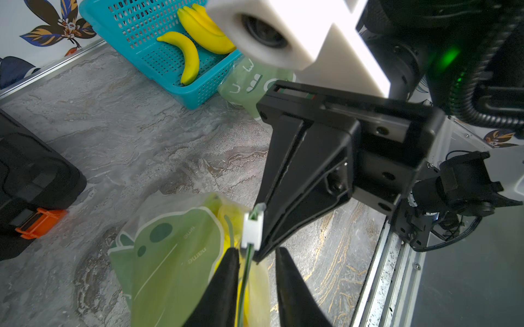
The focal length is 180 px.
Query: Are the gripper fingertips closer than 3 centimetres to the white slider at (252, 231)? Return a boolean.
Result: True
